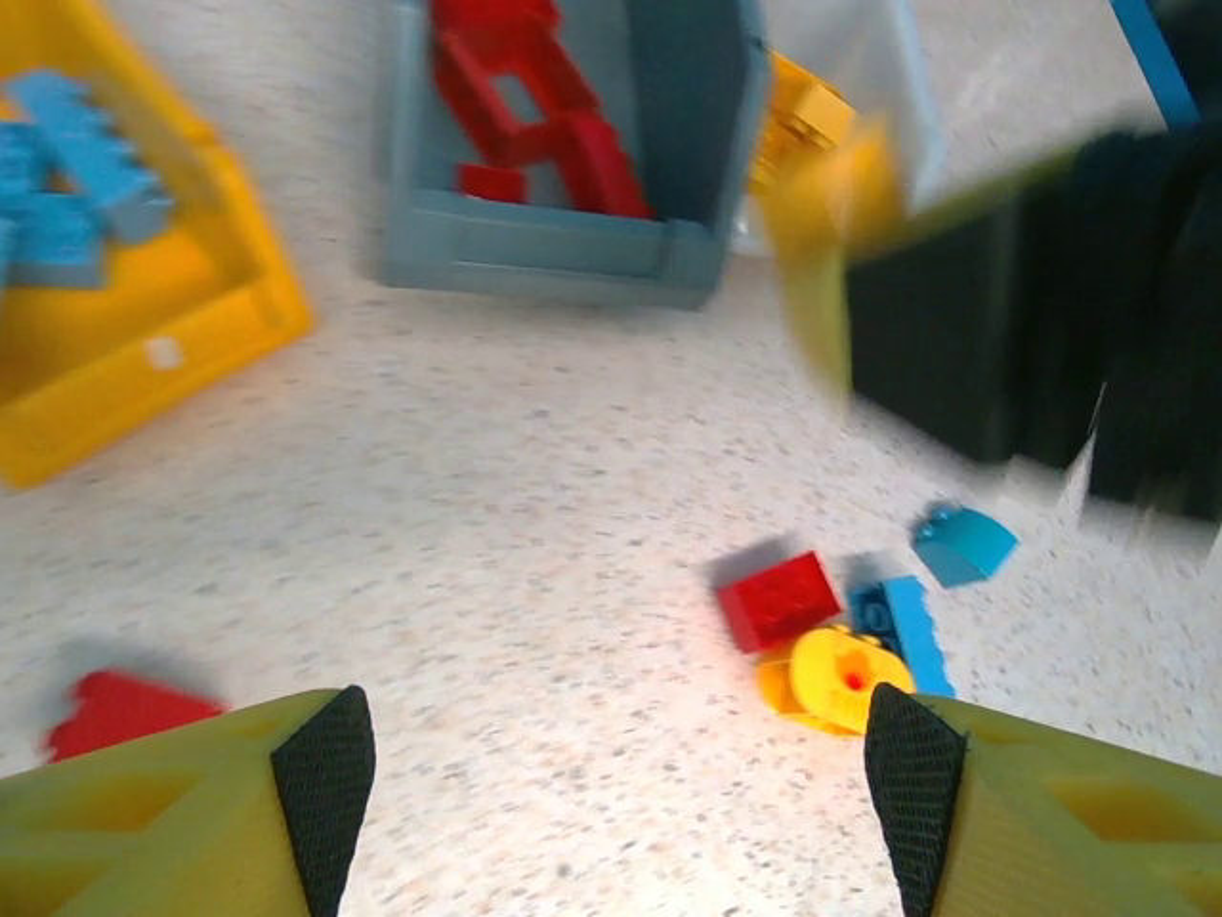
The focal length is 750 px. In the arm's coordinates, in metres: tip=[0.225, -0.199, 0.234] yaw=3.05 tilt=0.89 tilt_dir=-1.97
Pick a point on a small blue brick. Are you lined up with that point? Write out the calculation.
Small blue brick: at (121, 190)
Where the gripper would land if lowered vertically: (422, 735)
Offset right in the image ≈ -0.138 m
Offset up in the image ≈ 0.196 m
Image right, in the arm's axes = (cos(yaw), sin(yaw)) = (cos(3.05), sin(3.05)) = (-0.996, 0.091)
Image up, in the arm's axes = (-sin(yaw), cos(yaw)) = (-0.091, -0.996)
Move = offset right * image right + offset up * image up = -0.138 * (-0.996, 0.091) + 0.196 * (-0.091, -0.996) = (0.120, -0.208) m
Goal = tip + move = (0.225, -0.199) + (0.120, -0.208) = (0.345, -0.407) m
Length of the move = sqrt(0.120^2 + (-0.208)^2) = 0.240 m
Lined up (within 0.02 m)? 0.240 >= 0.02, so no
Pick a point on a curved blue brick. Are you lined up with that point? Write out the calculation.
Curved blue brick: at (961, 543)
Where the gripper would land if lowered vertically: (422, 735)
Offset right in the image ≈ 0.253 m
Offset up in the image ≈ 0.092 m
Image right, in the arm's axes = (cos(yaw), sin(yaw)) = (cos(3.05), sin(3.05)) = (-0.996, 0.091)
Image up, in the arm's axes = (-sin(yaw), cos(yaw)) = (-0.091, -0.996)
Move = offset right * image right + offset up * image up = 0.253 * (-0.996, 0.091) + 0.092 * (-0.091, -0.996) = (-0.260, -0.069) m
Goal = tip + move = (0.225, -0.199) + (-0.260, -0.069) = (-0.035, -0.268) m
Length of the move = sqrt((-0.260)^2 + (-0.069)^2) = 0.269 m
Lined up (within 0.02 m)? 0.269 >= 0.02, so no
